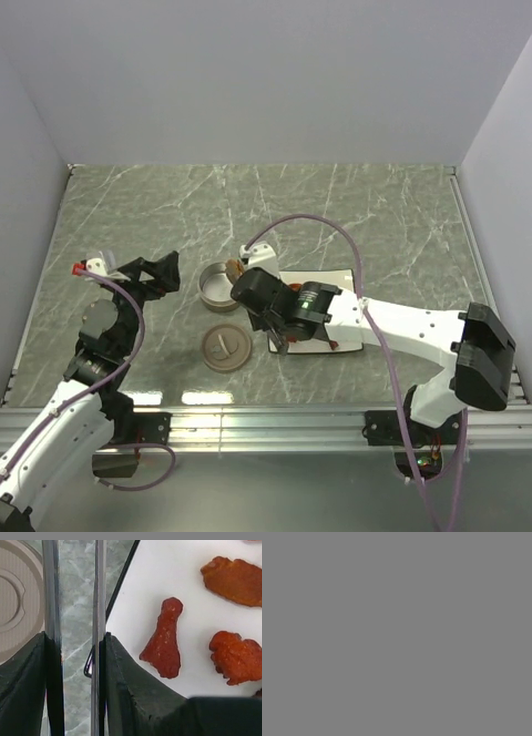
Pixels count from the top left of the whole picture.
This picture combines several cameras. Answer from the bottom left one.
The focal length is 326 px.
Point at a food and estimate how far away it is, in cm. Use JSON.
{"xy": [242, 581], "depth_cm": 25.0}
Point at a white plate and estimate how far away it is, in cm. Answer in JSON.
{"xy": [188, 546], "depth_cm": 25.7}
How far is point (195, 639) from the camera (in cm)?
26.5
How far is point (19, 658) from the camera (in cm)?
11.3
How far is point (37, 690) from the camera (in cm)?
10.0
